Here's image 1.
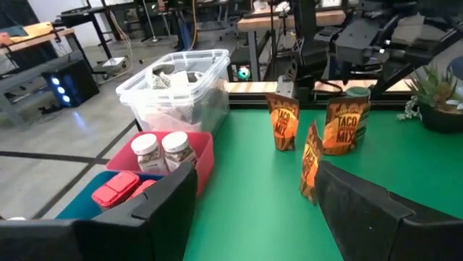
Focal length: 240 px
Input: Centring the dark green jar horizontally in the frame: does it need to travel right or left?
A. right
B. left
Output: B
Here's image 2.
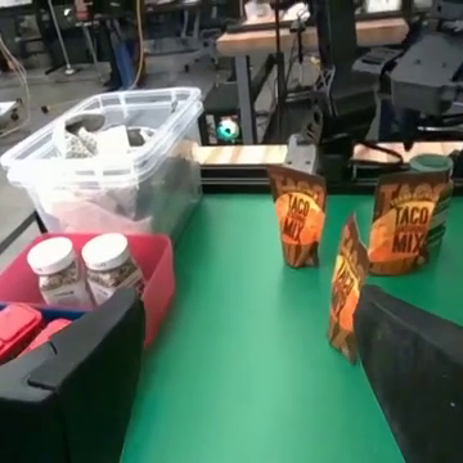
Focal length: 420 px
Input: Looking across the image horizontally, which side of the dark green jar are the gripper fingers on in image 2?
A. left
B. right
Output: A
